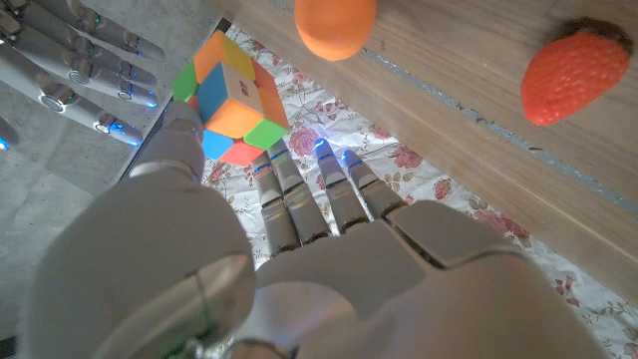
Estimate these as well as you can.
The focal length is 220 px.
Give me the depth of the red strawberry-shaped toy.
Relative to the camera, the red strawberry-shaped toy sits at a depth of 12.2 centimetres.

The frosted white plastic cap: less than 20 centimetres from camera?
The camera can't see the frosted white plastic cap from here.

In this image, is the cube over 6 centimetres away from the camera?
Yes.

